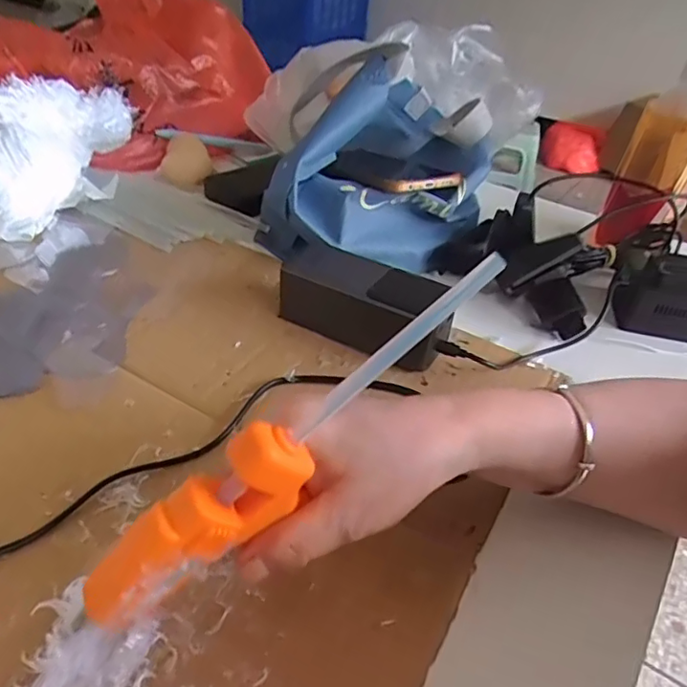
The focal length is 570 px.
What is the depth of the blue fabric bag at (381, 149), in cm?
54.8
